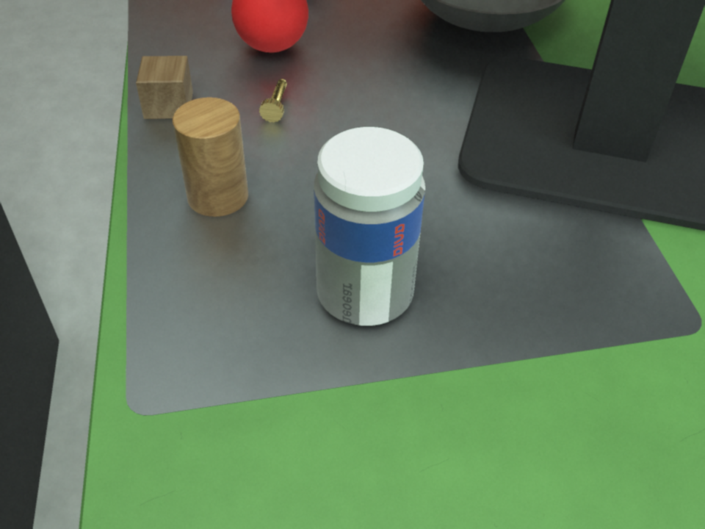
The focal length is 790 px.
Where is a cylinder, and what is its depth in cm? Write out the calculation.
Location: (211, 156)
Edges: (202, 97), (223, 215)
Span in the image = √((223 - 202)² + (215 - 97)²) = 120 px
True span ≈ 8.3 cm
Depth = focal length · true span / span in the image = 790 · 8.3 / 120 = 54.6 cm
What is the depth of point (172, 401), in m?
0.462
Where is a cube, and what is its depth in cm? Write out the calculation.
Location: (163, 85)
Edges: (164, 56), (164, 118)
Span in the image = 118 - 56 = 62 px
True span ≈ 4.9 cm
Depth = focal length · true span / span in the image = 790 · 4.9 / 62 = 62.4 cm
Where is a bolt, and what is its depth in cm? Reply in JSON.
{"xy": [274, 104], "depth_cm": 62.8}
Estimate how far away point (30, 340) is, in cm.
140.4
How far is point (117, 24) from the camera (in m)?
2.386
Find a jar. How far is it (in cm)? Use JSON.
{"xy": [368, 224], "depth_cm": 43.0}
